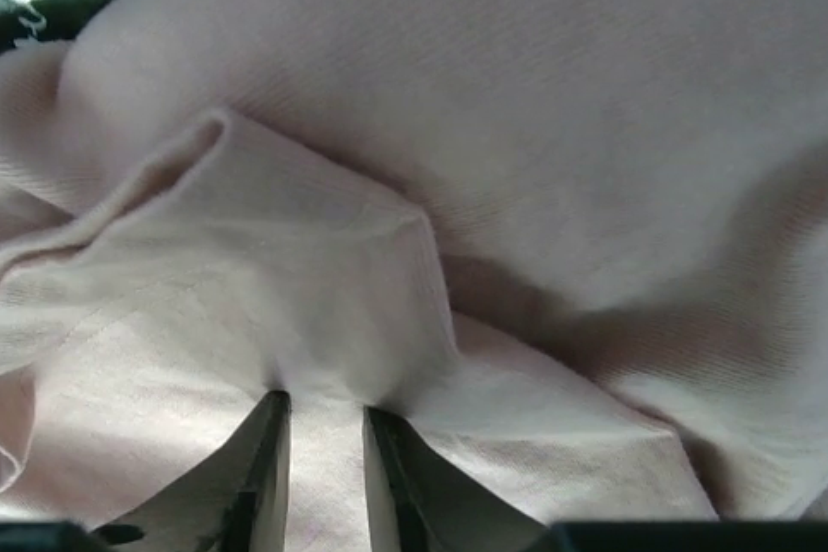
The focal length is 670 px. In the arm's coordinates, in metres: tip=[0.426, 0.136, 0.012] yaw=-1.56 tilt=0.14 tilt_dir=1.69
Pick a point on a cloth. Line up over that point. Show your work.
Cloth: pixel (515, 177)
Going straight down, the gripper lands at: (324, 410)
Error right in the picture ≈ 0.028 m
Error up in the picture ≈ 0.072 m
Picture right, in the arm's axes = (cos(yaw), sin(yaw)) = (cos(-1.56), sin(-1.56)) = (0.011, -1.000)
Picture up, in the arm's axes = (-sin(yaw), cos(yaw)) = (1.000, 0.011)
Move = error right · picture right + error up · picture up = 0.028 · (0.011, -1.000) + 0.072 · (1.000, 0.011) = (0.072, -0.027) m
Target = tip + move = (0.426, 0.136) + (0.072, -0.027) = (0.498, 0.109) m
Length of the move = √(0.072² + (-0.027)²) = 0.077 m
Lined up to begin with (within 0.02 m)? 0.077 ≥ 0.02, so no
